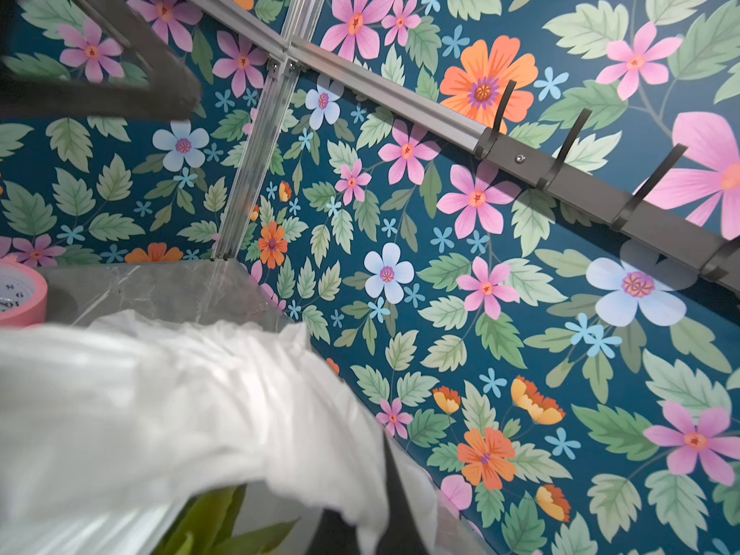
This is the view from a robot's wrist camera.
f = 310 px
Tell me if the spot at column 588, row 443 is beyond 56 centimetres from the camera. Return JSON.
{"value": false}
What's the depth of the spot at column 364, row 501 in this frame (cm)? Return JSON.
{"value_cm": 6.8}
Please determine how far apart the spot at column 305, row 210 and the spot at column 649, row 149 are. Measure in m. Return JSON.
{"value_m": 0.461}
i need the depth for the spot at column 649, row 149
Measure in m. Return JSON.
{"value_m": 0.311}
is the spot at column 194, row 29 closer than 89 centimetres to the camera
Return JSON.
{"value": true}
